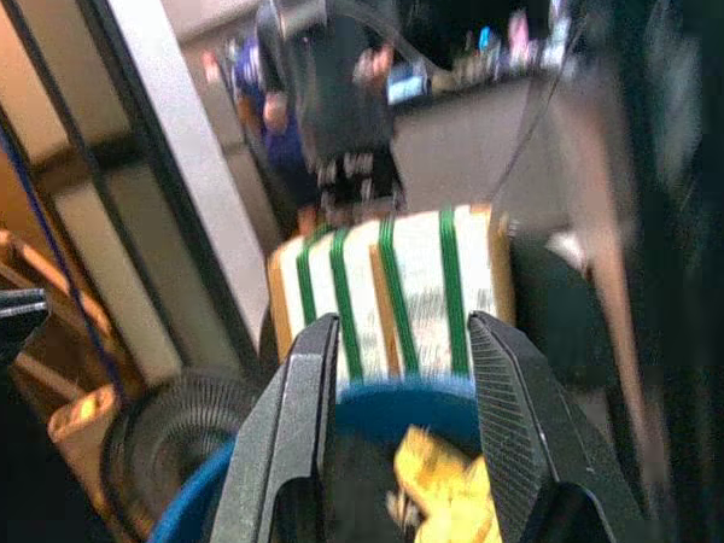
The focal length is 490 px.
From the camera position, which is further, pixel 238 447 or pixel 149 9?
pixel 149 9

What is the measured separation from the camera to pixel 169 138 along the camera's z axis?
1.186 metres

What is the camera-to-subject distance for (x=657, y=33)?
0.188m

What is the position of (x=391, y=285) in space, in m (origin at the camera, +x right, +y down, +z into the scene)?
(0.030, 0.014, 0.507)

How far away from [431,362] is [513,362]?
1.332 feet

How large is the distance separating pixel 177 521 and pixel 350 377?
0.694 ft

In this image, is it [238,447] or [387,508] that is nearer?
[238,447]

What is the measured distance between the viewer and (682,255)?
8.24 inches

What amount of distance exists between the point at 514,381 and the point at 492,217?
16.80 inches

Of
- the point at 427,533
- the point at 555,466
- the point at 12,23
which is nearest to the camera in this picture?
the point at 555,466

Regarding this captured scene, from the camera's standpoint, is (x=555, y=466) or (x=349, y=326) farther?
(x=349, y=326)

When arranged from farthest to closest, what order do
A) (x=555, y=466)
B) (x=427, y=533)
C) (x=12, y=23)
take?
(x=12, y=23) > (x=427, y=533) > (x=555, y=466)

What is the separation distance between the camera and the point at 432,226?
0.504 m

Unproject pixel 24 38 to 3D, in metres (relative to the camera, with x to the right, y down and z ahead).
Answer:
(-0.689, -0.477, 0.978)

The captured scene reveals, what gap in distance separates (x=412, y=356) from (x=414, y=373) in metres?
0.017

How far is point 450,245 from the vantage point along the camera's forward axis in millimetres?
483

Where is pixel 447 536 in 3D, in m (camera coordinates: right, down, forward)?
(0.060, 0.187, 0.347)

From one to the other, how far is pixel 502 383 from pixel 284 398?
0.040 metres

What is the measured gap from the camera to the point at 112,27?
1.066 m

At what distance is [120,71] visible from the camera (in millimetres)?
1085

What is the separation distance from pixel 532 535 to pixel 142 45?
1334 mm

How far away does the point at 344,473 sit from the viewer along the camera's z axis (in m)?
0.428

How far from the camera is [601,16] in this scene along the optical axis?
218 millimetres
